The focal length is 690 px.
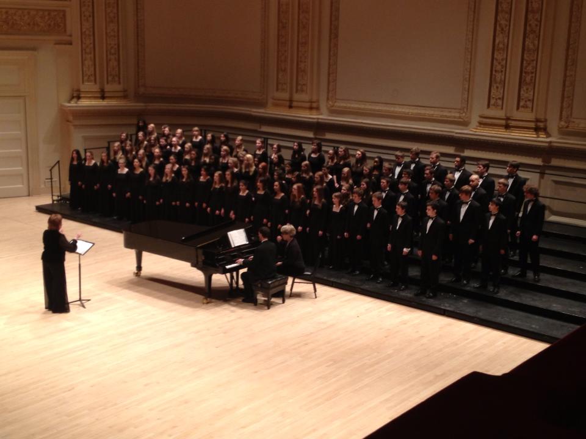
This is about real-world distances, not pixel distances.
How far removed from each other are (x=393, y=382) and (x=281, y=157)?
6731mm

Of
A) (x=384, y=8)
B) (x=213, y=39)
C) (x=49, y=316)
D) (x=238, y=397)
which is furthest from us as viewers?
(x=213, y=39)

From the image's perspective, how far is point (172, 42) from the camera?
60.1ft

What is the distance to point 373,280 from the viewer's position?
10.8m

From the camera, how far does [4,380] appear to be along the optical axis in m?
7.29

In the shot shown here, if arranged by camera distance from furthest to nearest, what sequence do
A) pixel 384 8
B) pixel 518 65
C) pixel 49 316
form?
pixel 384 8
pixel 518 65
pixel 49 316

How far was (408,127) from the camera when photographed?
46.6 ft

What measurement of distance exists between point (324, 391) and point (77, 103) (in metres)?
11.8

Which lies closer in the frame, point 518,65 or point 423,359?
point 423,359

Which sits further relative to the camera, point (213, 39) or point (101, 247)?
point (213, 39)

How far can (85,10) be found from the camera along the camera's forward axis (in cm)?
1653

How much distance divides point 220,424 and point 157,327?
2705 mm

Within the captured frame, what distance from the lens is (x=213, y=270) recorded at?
9555 millimetres

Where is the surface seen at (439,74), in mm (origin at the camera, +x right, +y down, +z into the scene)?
(2943, -2906, 13875)

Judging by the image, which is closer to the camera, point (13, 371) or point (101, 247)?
point (13, 371)

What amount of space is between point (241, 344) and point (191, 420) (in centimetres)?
191

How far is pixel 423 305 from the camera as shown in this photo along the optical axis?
9703 mm

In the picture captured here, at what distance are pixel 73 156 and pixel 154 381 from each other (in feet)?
28.7

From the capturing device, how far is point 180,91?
18453 millimetres

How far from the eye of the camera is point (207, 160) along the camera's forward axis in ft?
44.7

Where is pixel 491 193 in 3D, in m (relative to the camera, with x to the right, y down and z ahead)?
(3.13, -0.41, 10.93)

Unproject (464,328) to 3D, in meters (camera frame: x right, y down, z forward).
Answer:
(2.24, 1.44, 9.07)

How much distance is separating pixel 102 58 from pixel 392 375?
12370 millimetres
